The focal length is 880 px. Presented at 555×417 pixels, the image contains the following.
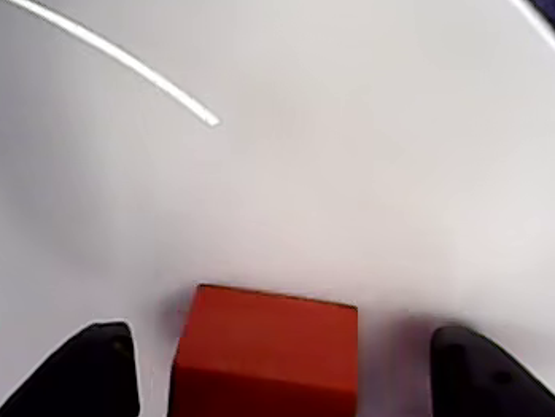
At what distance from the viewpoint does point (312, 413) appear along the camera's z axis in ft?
0.318

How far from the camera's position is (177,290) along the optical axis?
11.9 cm

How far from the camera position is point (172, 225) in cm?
11.5

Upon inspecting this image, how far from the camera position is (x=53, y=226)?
11.6 centimetres

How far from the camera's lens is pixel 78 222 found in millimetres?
116

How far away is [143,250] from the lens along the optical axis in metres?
0.117

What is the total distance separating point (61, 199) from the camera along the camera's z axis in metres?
0.115
